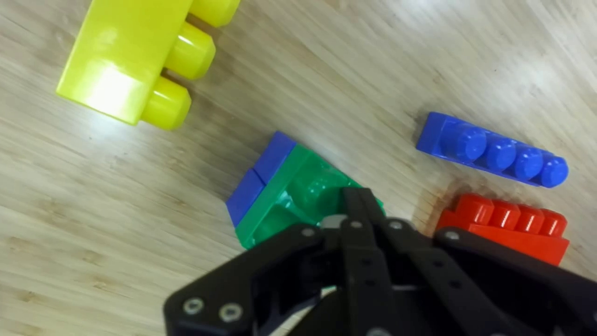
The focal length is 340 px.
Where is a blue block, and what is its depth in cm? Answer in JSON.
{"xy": [457, 141], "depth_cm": 24.4}
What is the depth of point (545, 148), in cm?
32.0
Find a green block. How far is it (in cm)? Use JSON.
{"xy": [299, 199], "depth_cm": 17.9}
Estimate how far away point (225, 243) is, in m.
0.249
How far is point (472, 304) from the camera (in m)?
0.080
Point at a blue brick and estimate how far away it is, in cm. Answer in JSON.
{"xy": [281, 146], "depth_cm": 20.4}
